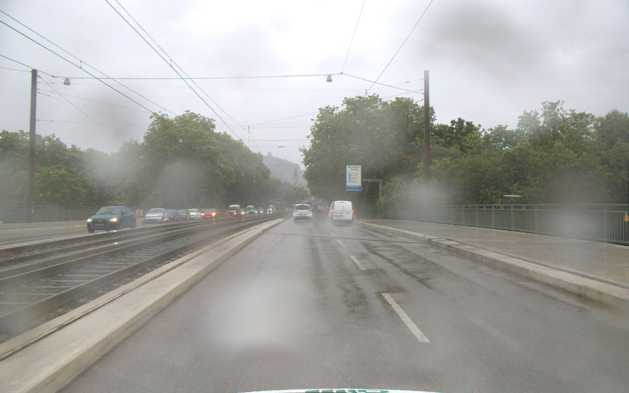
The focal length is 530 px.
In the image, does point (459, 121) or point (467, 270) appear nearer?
point (467, 270)

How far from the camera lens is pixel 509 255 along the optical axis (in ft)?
42.7

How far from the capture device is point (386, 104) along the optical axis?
70.3m

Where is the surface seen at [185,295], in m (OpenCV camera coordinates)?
(-2.05, 1.49, 8.08)

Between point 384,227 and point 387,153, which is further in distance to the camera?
point 387,153

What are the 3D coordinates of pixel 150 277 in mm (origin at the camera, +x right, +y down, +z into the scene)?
(-2770, 1309, 8658)

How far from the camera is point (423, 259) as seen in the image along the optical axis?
13.7 m

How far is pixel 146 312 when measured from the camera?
6.34 meters

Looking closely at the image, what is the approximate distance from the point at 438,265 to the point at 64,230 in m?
29.7

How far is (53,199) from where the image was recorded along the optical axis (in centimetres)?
5507

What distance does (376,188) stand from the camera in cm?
6896

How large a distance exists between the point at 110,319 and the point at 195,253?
7.01 meters

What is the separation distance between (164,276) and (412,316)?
4266 millimetres

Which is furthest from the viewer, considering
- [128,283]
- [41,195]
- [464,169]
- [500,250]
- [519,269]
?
[41,195]

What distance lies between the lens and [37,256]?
1259 centimetres

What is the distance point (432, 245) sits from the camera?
18.1 meters

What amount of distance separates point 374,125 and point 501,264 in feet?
178

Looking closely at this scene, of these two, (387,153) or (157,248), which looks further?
(387,153)

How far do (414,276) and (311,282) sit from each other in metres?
2.25

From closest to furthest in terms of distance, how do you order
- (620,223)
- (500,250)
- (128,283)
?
(128,283) < (500,250) < (620,223)

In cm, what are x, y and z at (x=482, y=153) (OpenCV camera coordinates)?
(1736, -403, 5657)

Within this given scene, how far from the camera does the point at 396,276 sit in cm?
1037

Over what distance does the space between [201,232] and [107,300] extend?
662 inches
